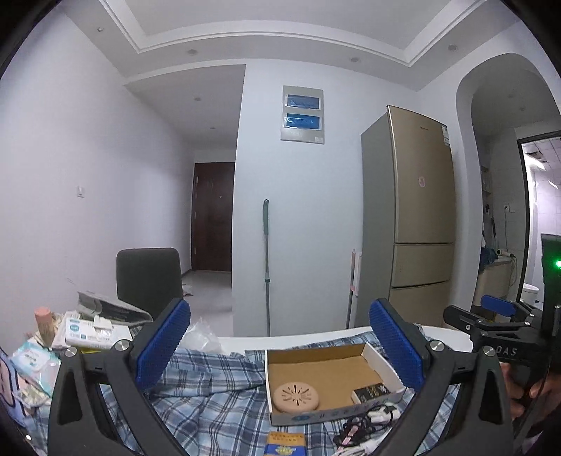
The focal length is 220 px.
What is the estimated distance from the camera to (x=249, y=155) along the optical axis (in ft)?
4.81

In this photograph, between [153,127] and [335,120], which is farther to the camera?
[153,127]

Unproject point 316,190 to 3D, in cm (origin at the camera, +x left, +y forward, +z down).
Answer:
(-26.2, 151.2, -32.9)

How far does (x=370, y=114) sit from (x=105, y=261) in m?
2.71

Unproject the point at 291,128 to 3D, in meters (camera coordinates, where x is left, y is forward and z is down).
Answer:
(-0.081, 1.468, -0.808)

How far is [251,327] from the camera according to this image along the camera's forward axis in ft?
5.03

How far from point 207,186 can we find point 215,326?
2904mm

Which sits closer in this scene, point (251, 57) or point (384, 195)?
point (384, 195)

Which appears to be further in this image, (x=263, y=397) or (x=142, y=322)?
(x=142, y=322)

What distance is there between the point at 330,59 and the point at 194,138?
9.222 ft

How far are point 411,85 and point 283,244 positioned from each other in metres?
2.03

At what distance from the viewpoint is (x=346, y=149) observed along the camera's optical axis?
1503mm

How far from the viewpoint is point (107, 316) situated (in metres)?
0.40

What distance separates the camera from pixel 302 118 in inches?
57.65

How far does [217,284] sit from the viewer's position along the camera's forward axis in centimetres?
337.7

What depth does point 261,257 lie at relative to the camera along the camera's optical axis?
1510mm

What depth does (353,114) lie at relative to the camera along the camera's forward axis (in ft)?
4.88

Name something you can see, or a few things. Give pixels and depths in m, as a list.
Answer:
- round beige perforated disc (296, 397): 0.299 m
- dark chair (148, 277): 0.911 m
- white table (298, 342): 0.535 m
- blue plaid shirt (217, 389): 0.301 m
- shallow cardboard box (326, 368): 0.400 m
- small black packet (370, 392): 0.287 m
